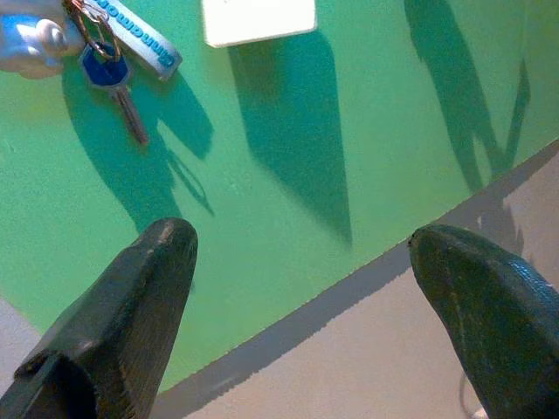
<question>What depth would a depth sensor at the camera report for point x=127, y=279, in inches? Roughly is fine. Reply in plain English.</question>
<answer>The camera is 3 in from point x=127, y=279.</answer>
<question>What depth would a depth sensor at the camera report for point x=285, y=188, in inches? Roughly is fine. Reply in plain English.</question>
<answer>The camera is 10 in from point x=285, y=188.</answer>
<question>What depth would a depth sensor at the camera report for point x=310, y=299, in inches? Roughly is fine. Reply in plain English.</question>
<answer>The camera is 12 in from point x=310, y=299.</answer>
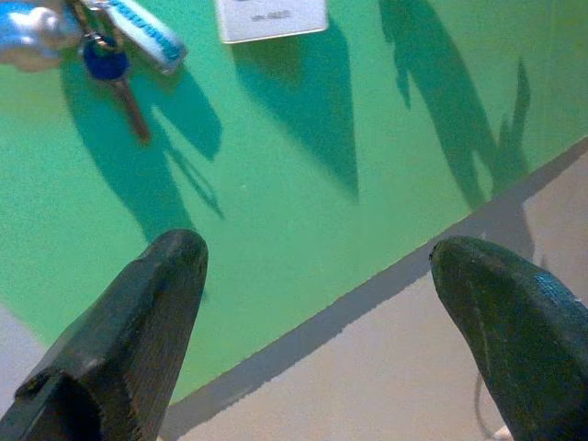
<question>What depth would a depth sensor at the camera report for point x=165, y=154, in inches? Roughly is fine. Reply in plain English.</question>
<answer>The camera is 8 in from point x=165, y=154.</answer>
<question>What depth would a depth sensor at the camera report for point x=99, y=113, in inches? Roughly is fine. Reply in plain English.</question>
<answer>The camera is 7 in from point x=99, y=113.</answer>
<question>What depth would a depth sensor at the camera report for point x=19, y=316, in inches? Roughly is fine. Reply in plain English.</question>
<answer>The camera is 8 in from point x=19, y=316.</answer>
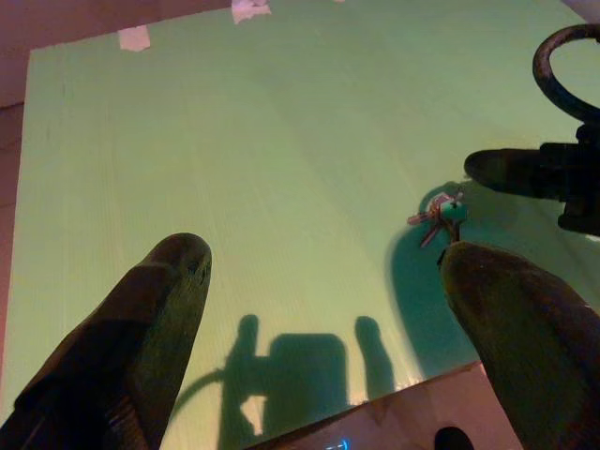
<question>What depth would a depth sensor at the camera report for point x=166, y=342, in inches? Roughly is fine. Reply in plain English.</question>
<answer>The camera is 3 in from point x=166, y=342.</answer>
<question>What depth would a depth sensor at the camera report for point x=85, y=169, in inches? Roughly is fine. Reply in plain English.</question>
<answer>The camera is 13 in from point x=85, y=169.</answer>
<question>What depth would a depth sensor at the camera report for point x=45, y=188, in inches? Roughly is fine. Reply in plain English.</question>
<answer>The camera is 13 in from point x=45, y=188.</answer>
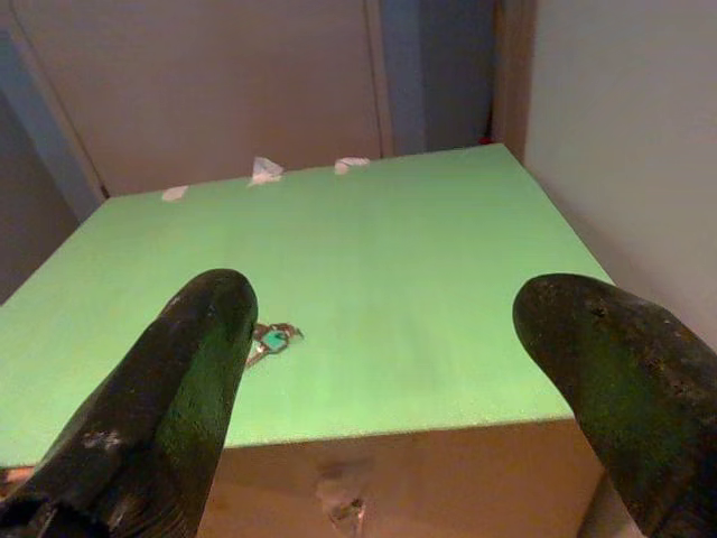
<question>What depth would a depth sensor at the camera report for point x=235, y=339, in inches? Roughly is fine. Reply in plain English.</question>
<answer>The camera is 3 in from point x=235, y=339.</answer>
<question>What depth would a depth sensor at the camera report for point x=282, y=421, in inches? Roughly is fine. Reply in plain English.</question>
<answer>The camera is 12 in from point x=282, y=421.</answer>
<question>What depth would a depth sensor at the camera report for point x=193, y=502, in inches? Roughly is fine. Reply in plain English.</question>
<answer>The camera is 3 in from point x=193, y=502.</answer>
